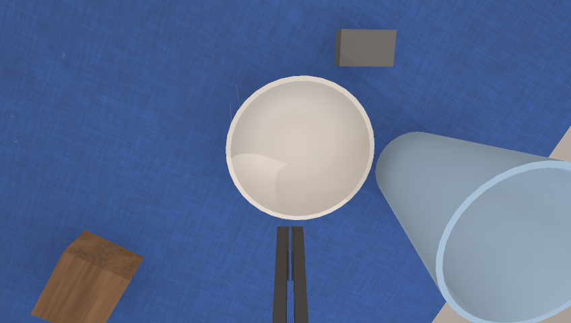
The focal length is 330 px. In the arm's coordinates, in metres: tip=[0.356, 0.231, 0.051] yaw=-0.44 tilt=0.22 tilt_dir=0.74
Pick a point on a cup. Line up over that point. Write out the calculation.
Cup: at (497, 231)
Spot straight below the gripper: (280, 184)
Error right in the picture ≈ 0.127 m
Error up in the picture ≈ -0.014 m
Picture right, in the arm's axes = (cos(yaw), sin(yaw)) = (cos(-0.44), sin(-0.44)) = (0.905, -0.426)
Picture up, in the arm's axes = (-sin(yaw), cos(yaw)) = (0.426, 0.905)
Move = error right × picture right + error up × picture up = 0.127 × (0.905, -0.426) + (-0.014) × (0.426, 0.905) = (0.109, -0.067) m
Target = tip + move = (0.356, 0.231) + (0.109, -0.067) = (0.465, 0.164) m
Length of the move = √(0.109² + (-0.067)²) = 0.128 m
Lined up already (within 0.02 m)? 0.128 ≥ 0.02, so no
